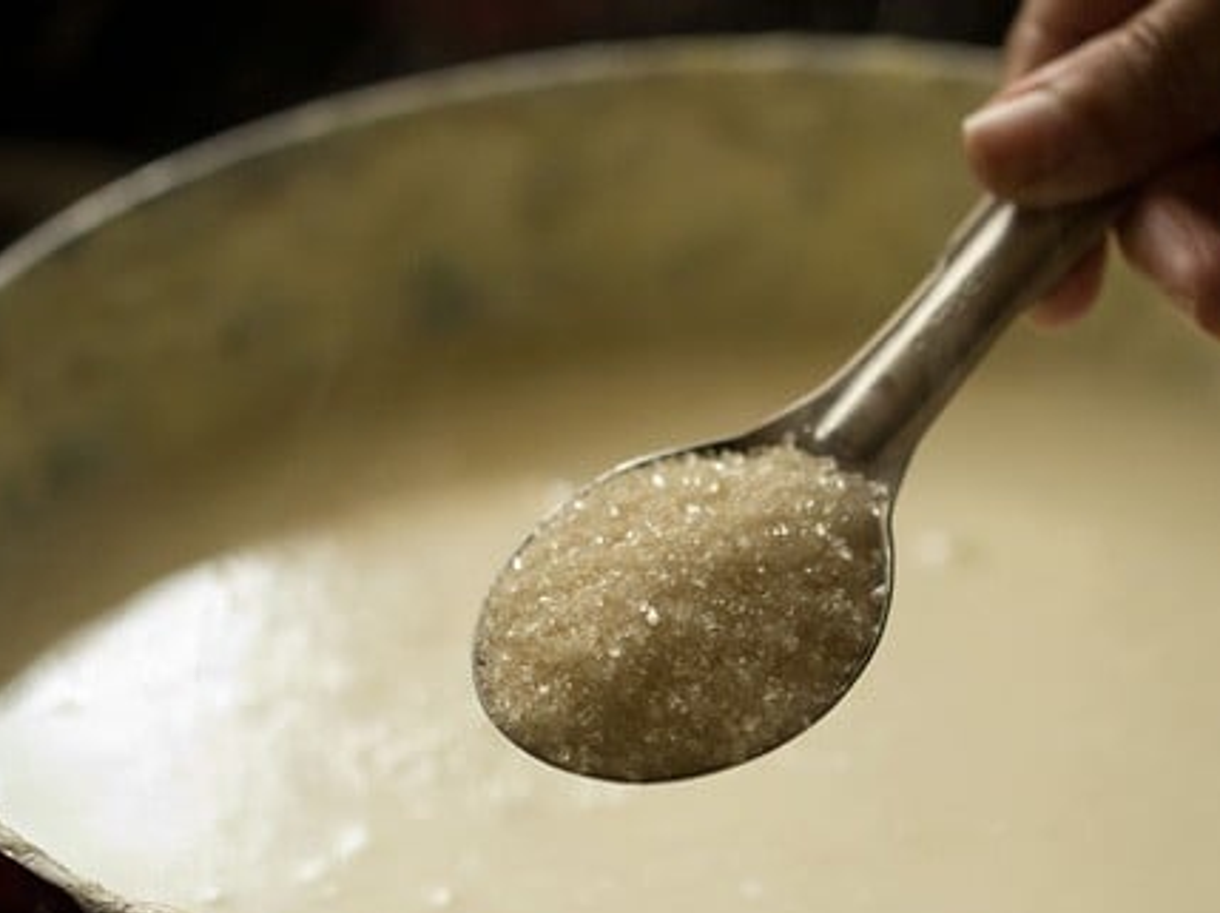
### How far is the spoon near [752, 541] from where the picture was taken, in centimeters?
32.4 cm from the camera.

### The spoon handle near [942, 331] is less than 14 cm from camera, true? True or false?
false

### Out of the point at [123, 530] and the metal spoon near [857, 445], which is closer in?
The metal spoon near [857, 445], by the look of it.

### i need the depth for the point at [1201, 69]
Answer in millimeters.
Depth: 347 mm.

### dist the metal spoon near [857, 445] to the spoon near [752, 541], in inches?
Around 0.9 in.

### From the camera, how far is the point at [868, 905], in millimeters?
About 347 mm from the camera.

